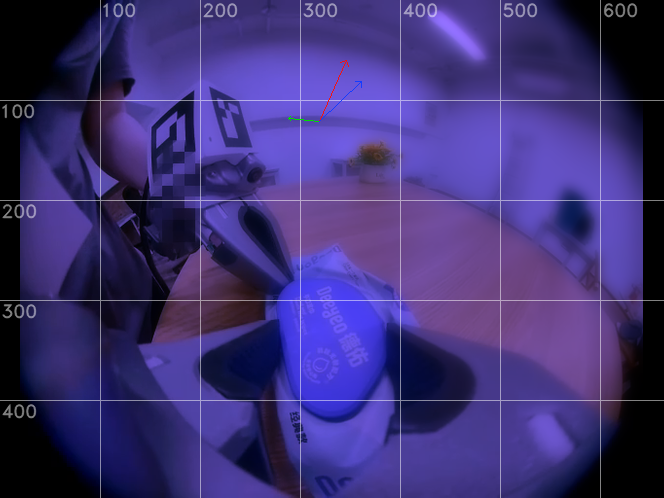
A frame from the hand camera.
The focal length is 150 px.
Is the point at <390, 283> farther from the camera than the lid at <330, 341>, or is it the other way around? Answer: the point at <390, 283>
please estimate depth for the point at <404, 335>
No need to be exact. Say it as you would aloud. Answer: seventy-one millimetres
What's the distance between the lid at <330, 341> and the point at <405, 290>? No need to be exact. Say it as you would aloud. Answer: one hundred five millimetres
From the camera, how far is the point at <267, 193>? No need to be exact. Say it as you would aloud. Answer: five hundred twenty-three millimetres
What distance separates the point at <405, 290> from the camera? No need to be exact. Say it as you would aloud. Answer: one hundred forty-seven millimetres
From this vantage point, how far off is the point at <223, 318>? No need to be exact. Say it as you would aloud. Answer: one hundred twenty-two millimetres
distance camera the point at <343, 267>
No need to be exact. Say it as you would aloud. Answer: one hundred forty-one millimetres
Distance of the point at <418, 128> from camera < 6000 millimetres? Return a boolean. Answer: true
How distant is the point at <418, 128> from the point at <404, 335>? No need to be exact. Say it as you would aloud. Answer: three thousand eight hundred eighty-one millimetres
